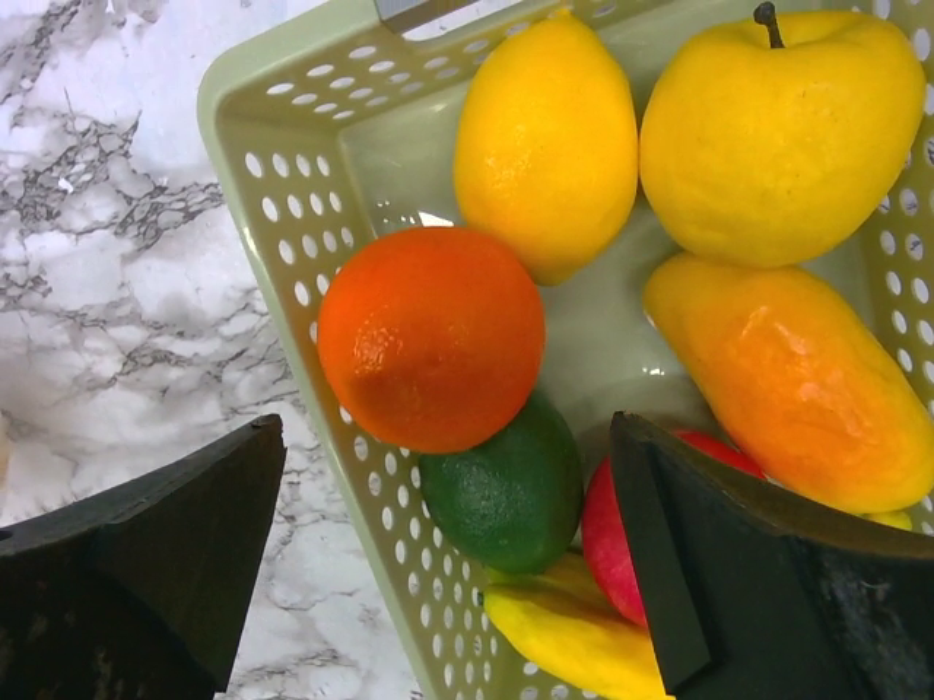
How far left or right of the fingertips is the pale green basket at pixel (329, 113)?

0.047 metres to the left.

Tell me how much farther the gripper must advance to line up with the pale green basket at pixel (329, 113).

Around 0.127 metres.

Measure the gap from the fingertips to the lemon at pixel (546, 152).

Around 0.092 metres.

How much farther forward along the tool axis is the orange toy fruit at pixel (432, 317) than the fingertips?

Around 0.032 metres.

Q: lateral offset of the orange toy fruit at pixel (432, 317) from the end effector's fingertips.

0.005 metres to the left.

